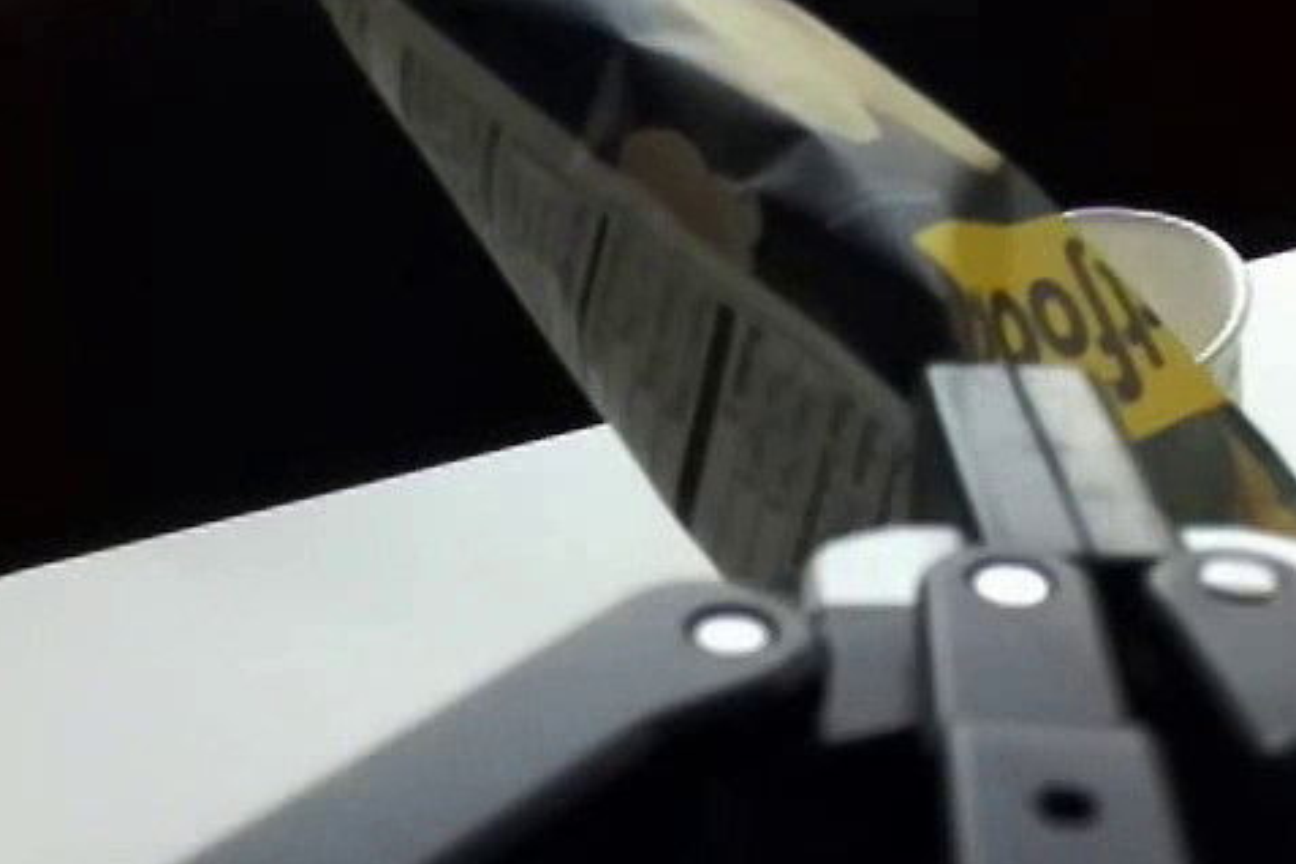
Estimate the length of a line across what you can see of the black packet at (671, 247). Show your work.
Actual size: about 4.4 cm
Edges: (547, 342), (898, 77)
Apparent size = sqrt((898 - 547)^2 + (342 - 77)^2) = 440 px
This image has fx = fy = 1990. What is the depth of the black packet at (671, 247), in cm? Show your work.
Distance = focal length * actual size / apparent size = 1990 * 4.4 / 440 = 19.9 cm
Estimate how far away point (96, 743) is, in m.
0.619
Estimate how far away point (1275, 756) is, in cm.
10.9
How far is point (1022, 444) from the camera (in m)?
0.154
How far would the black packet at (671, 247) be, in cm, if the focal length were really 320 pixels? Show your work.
Distance = focal length * actual size / apparent size = 320 * 4.4 / 440 = 3.2 cm
